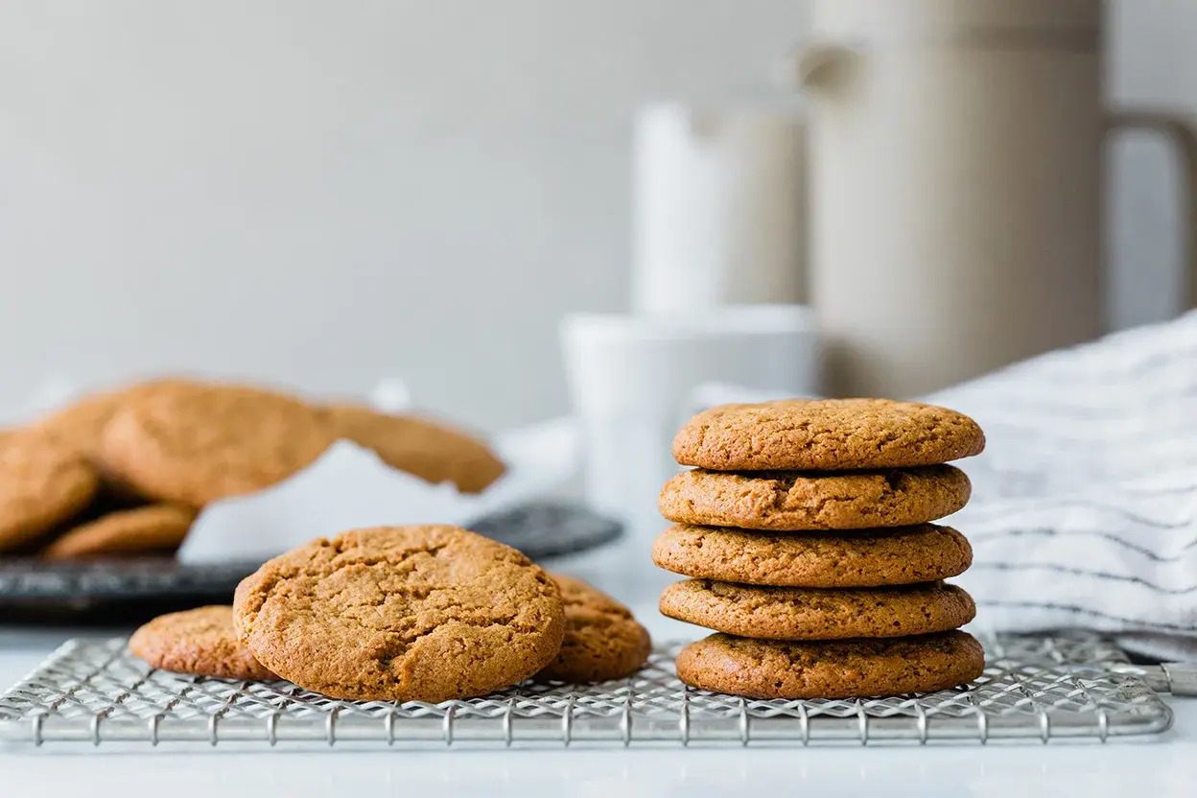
farther of the stack of cookie seen at column 820, row 548 and the white ceramic mug seen at column 662, row 385: white ceramic mug
the stack of cookie seen at column 820, row 548 span across (mm): 73
camera range to the golden brown cookie seen at column 401, row 614 (mm): 463
the golden brown cookie seen at column 401, row 614 longest dimension (mm): 74
range the stack of cookie seen at column 820, row 548 to the golden brown cookie seen at column 401, row 614 (mm): 94
